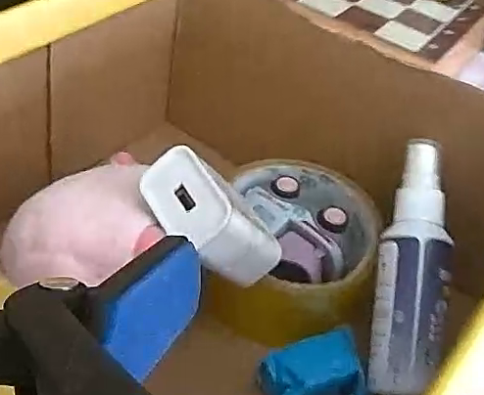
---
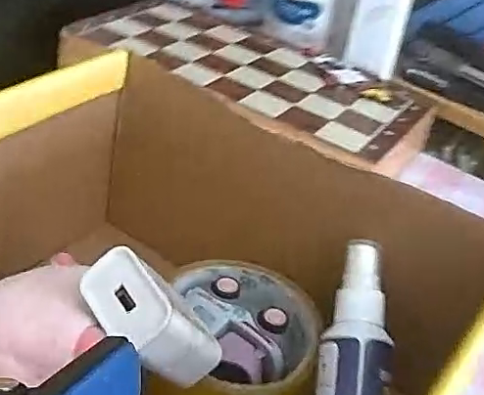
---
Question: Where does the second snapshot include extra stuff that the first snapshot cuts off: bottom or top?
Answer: top

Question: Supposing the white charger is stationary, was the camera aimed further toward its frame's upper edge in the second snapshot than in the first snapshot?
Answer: yes

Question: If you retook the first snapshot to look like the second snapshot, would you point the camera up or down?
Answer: up

